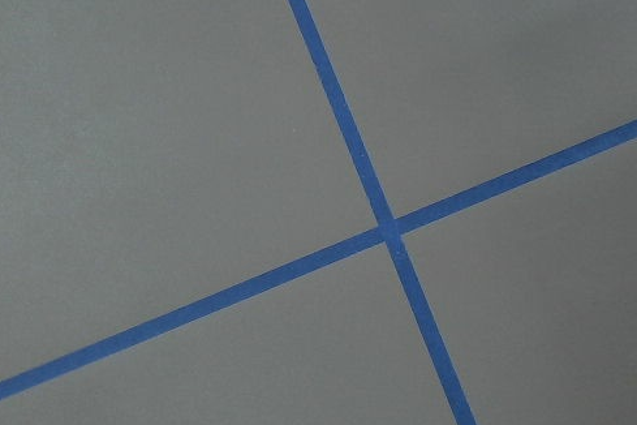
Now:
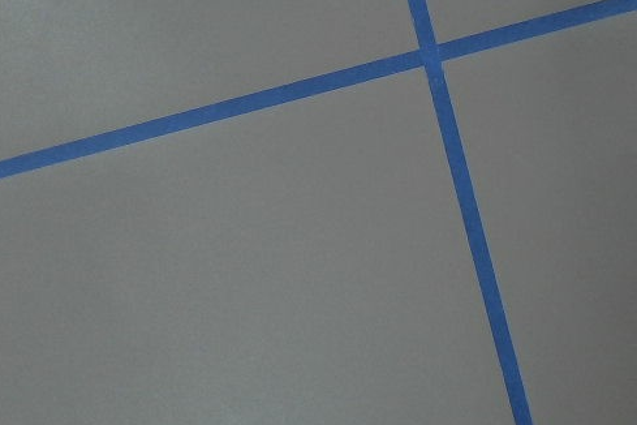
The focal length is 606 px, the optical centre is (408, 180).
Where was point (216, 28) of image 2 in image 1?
[184, 231]
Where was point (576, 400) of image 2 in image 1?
out of view
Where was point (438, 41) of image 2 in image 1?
[395, 216]
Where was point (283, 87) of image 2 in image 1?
[251, 280]
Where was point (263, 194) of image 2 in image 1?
[241, 391]
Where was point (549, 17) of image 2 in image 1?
[496, 180]
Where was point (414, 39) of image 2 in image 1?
[372, 218]
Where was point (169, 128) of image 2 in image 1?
[144, 335]
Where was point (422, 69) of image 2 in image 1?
[384, 245]
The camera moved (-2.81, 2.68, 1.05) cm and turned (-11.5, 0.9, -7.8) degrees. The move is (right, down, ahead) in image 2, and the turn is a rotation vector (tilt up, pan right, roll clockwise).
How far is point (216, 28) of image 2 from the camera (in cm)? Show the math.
Same point in image 1: (184, 231)
Lens distortion: small
Without the rotation = (184, 231) rotated by (11.5, -0.9, 7.8) degrees = (175, 77)
Shift in y = 77 - 28 = 49 px
Pixels from centre = 77 - 180 = -103 px
Depth = (focal length * move down - pixels from centre * move ahead) / shift = (606 * 2.68 - (-103) * 1.05) / 49 = (1624.08 - (-108.15)) / 49 = 1732.23 / 49 = 35.4 cm
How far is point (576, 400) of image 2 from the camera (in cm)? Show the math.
Same point in image 1: out of view, so can't triangulate
Depth: about 35.0 cm
